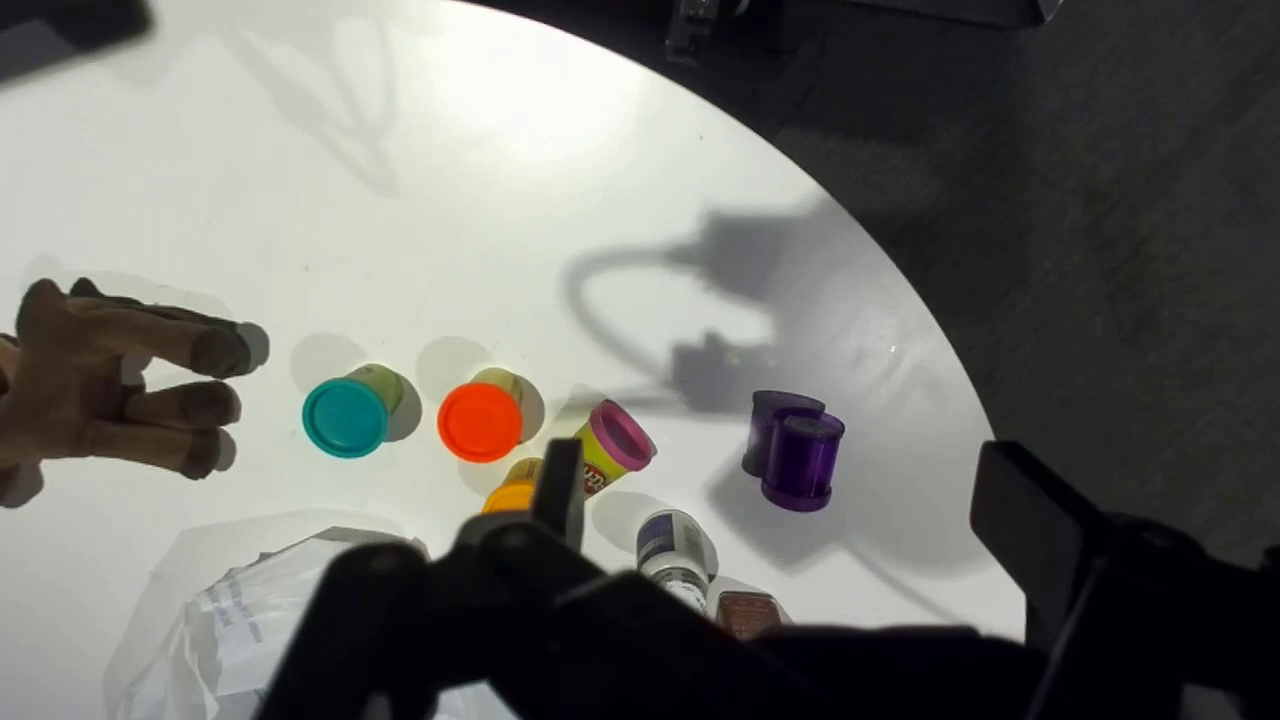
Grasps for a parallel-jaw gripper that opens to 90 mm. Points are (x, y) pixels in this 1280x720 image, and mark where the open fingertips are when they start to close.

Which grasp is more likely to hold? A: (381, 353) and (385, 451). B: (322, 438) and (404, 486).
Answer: A

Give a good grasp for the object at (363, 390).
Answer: [[321, 362], [404, 441]]

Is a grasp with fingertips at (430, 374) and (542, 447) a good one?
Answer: Yes

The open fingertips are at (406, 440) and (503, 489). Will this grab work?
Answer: No

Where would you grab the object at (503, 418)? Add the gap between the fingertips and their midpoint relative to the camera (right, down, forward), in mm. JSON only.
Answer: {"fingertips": [[441, 379], [538, 435]], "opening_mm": 71, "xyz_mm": [-99, 28, 472]}

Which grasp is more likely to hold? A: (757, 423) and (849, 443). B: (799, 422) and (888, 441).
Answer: A

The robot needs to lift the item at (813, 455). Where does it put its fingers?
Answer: [[753, 447], [843, 461]]

